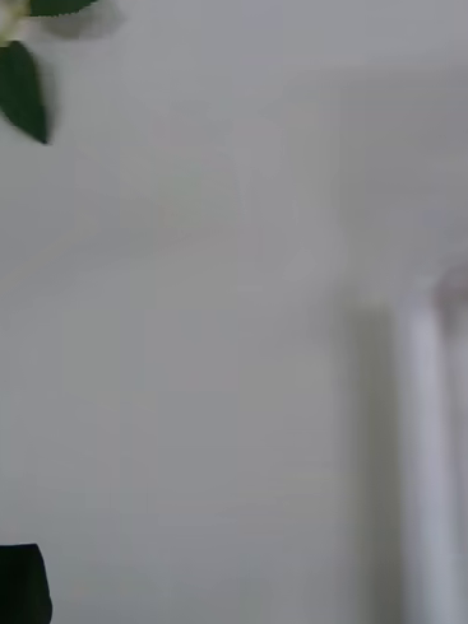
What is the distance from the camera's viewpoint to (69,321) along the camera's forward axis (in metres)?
0.27

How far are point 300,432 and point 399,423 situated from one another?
0.160 ft

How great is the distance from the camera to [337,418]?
0.807 feet

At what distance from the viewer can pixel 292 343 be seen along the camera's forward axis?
252 millimetres

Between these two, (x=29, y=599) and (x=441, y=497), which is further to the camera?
(x=441, y=497)

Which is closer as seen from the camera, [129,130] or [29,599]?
[29,599]

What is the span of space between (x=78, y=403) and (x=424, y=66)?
0.25m

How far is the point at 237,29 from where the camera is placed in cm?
26.6

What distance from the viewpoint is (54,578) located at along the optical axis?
0.26m

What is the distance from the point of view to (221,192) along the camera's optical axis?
26.2cm

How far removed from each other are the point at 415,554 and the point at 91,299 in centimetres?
20.7

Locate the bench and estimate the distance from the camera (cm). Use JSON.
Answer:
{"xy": [199, 321], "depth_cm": 26.0}

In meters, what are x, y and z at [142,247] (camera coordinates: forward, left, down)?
(0.266, 0.048, -0.034)

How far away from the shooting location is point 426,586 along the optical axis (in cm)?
23.4

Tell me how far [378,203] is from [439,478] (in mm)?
138

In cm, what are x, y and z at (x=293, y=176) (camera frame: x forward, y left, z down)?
(25.7, -3.1, -7.0)

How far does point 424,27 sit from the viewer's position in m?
0.25
